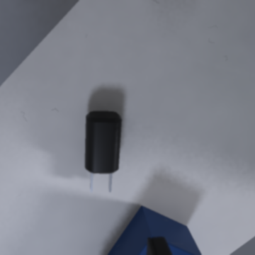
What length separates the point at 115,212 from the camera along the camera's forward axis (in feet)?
0.753

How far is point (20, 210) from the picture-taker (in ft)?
0.714

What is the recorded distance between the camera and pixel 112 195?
0.736 feet

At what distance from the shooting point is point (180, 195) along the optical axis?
233 mm

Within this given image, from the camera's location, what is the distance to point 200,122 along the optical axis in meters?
0.214

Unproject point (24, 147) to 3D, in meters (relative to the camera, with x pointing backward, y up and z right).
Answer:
(-0.202, -0.014, -0.069)

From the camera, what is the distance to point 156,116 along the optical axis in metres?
0.208

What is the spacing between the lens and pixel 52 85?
19.0 cm

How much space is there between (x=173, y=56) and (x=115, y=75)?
38mm

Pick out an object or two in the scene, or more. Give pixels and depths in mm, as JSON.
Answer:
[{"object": "plug", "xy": [103, 144], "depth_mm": 189}]

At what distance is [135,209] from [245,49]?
0.133 meters

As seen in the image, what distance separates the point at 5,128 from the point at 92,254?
0.400ft

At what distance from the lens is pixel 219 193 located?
237 millimetres

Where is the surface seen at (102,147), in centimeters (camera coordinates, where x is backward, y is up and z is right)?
(-18.9, -1.2, -1.6)
